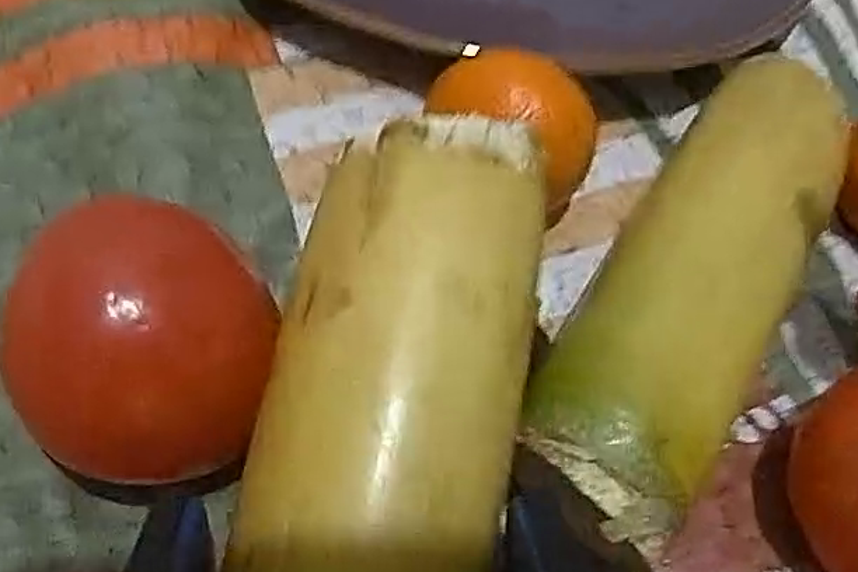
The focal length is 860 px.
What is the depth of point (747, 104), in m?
0.160
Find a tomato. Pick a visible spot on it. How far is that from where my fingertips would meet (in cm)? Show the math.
Where the fingertips would meet: at (362, 520), depth ≈ 13.1 cm
Tomato: at (135, 337), depth ≈ 12.1 cm
Ahead = object depth - fingertip depth = 12.1 - 13.1 = -1.0 cm
Right of the fingertips ≈ -3.2 cm
Down from the fingertips ≈ -2.9 cm
Straight-line distance = √(ahead² + right² + down²) = √((-1.0)² + (-3.2)² + (-2.9)²) = 4.4 cm
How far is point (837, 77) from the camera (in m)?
0.204
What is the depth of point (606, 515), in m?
0.120
